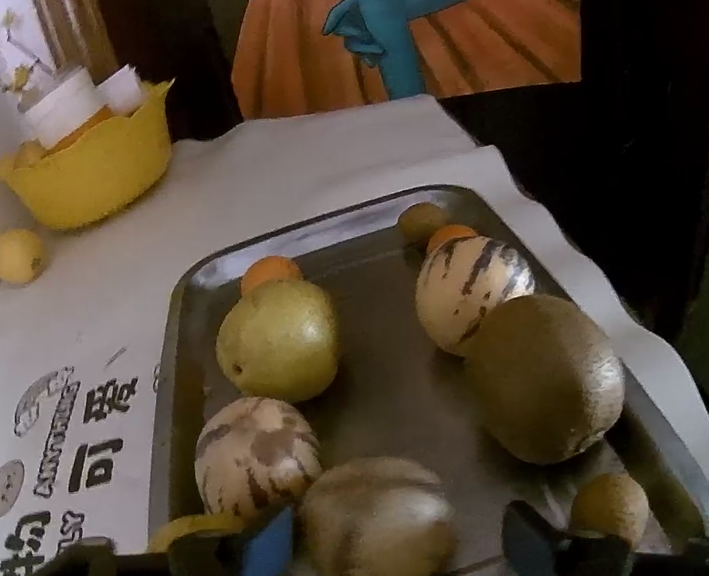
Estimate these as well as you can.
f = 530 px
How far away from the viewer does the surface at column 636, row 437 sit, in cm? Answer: 17.0
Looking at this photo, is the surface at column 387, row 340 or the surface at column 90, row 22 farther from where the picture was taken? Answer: surface at column 90, row 22
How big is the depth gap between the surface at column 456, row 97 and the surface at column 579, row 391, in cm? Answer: 69.0
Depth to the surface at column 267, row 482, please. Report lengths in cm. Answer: 16.5
